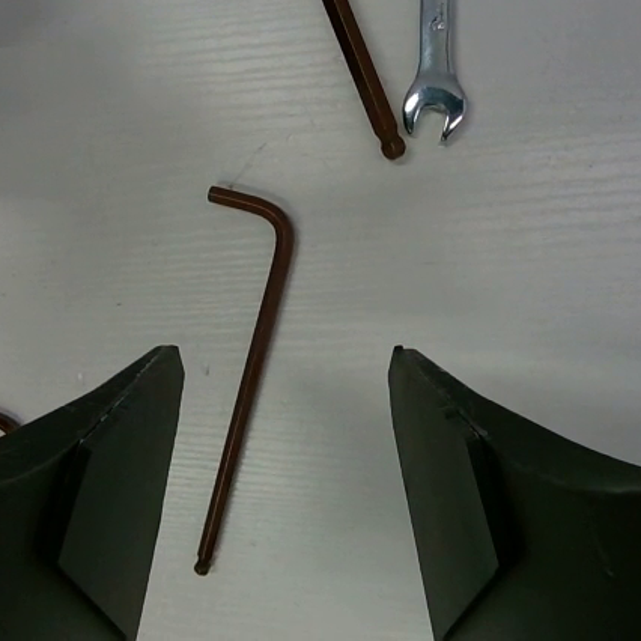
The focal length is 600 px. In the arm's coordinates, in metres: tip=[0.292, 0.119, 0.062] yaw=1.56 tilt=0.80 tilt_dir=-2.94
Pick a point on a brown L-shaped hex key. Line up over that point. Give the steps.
Brown L-shaped hex key: pixel (259, 355)
Where the gripper would land: (322, 324)
Offset right in the picture: about -0.022 m
Offset up in the picture: about -0.011 m
Picture right, in the arm's axes = (cos(yaw), sin(yaw)) = (cos(1.56), sin(1.56)) = (0.011, 1.000)
Picture up, in the arm's axes = (-sin(yaw), cos(yaw)) = (-1.000, 0.011)
Move = offset right * picture right + offset up * picture up = -0.022 * (0.011, 1.000) + (-0.011) * (-1.000, 0.011) = (0.011, -0.022) m
New position = tip + move = (0.292, 0.119) + (0.011, -0.022) = (0.303, 0.097) m
Length of the move = sqrt(0.011^2 + (-0.022)^2) = 0.025 m
Lined up before moving (within 0.02 m)? 0.025 >= 0.02, so no
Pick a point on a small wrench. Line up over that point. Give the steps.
Small wrench: pixel (435, 39)
Where the gripper would land: (322, 324)
Offset right in the picture: about 0.037 m
Offset up in the picture: about 0.094 m
Picture right, in the arm's axes = (cos(yaw), sin(yaw)) = (cos(1.56), sin(1.56)) = (0.011, 1.000)
Picture up, in the arm's axes = (-sin(yaw), cos(yaw)) = (-1.000, 0.011)
Move = offset right * picture right + offset up * picture up = 0.037 * (0.011, 1.000) + 0.094 * (-1.000, 0.011) = (-0.094, 0.038) m
New position = tip + move = (0.292, 0.119) + (-0.094, 0.038) = (0.198, 0.157) m
Length of the move = sqrt((-0.094)^2 + 0.038^2) = 0.101 m
Lined up before moving (within 0.02 m)? 0.101 >= 0.02, so no
